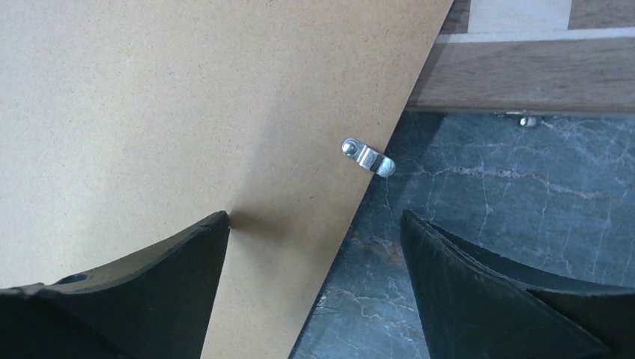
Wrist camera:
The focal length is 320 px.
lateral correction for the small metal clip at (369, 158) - right
